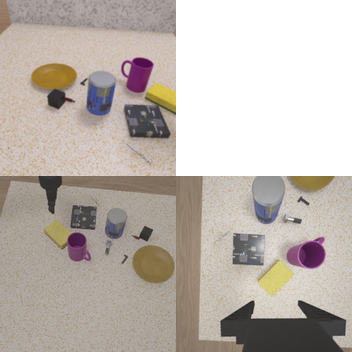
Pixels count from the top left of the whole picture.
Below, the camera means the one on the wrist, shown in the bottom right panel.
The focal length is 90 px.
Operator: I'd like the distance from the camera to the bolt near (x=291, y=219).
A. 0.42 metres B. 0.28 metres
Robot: B. 0.28 metres
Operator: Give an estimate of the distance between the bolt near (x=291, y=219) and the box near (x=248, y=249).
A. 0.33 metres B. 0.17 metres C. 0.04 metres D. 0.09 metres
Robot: B. 0.17 metres
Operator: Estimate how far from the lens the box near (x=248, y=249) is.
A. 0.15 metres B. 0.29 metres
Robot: B. 0.29 metres
